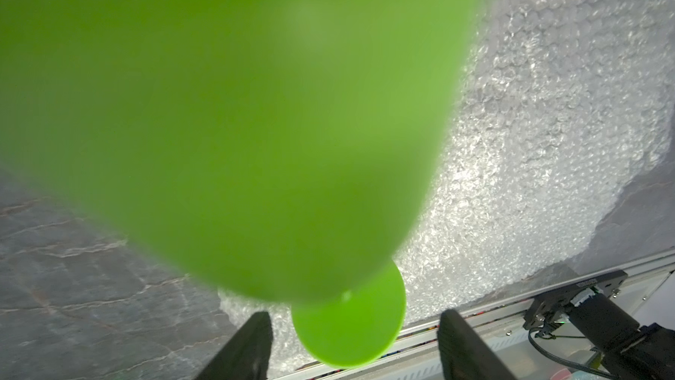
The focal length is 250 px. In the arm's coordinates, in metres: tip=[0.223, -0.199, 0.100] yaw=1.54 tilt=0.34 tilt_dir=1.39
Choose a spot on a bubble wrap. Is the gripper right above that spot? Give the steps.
Bubble wrap: pixel (591, 30)
Going straight down, the gripper lands at: (305, 199)
Error right in the picture ≈ 0.199 m
Error up in the picture ≈ 0.090 m
Picture right, in the arm's axes = (cos(yaw), sin(yaw)) = (cos(1.54), sin(1.54)) = (0.031, 1.000)
Picture up, in the arm's axes = (-sin(yaw), cos(yaw)) = (-1.000, 0.031)
Move = error right · picture right + error up · picture up = 0.199 · (0.031, 1.000) + 0.090 · (-1.000, 0.031) = (-0.084, 0.202) m
Target = tip + move = (0.223, -0.199) + (-0.084, 0.202) = (0.139, 0.003) m
Length of the move = √((-0.084)² + 0.202²) = 0.219 m
Lined up (within 0.02 m)? 0.219 ≥ 0.02, so no
